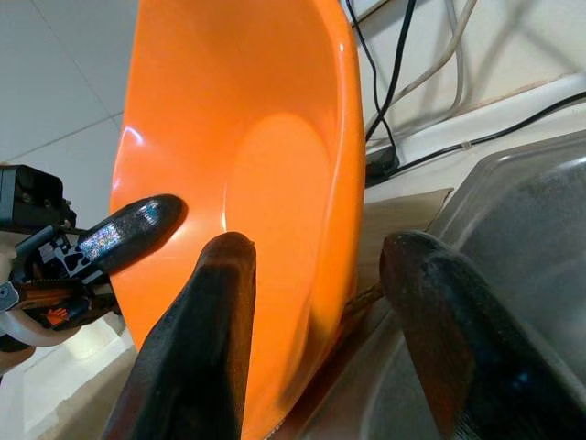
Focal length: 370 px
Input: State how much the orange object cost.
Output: I can't tell its price from the photo.
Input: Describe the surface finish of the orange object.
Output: It is smooth and glossy, with bright reflections and no printed pattern.
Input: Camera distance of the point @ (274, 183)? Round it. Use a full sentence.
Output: The camera's distance to the point @ (274, 183) comes out to 20 cm.
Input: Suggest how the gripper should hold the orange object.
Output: Pinch its rim gently but firmly.
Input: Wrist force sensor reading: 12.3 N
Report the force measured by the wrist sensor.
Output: The wrist sensor measures a force of 12.3 N.
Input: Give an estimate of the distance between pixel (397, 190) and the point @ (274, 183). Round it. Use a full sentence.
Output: In the real scene, pixel (397, 190) and the point @ (274, 183) are separated by 29 cm, point to point.
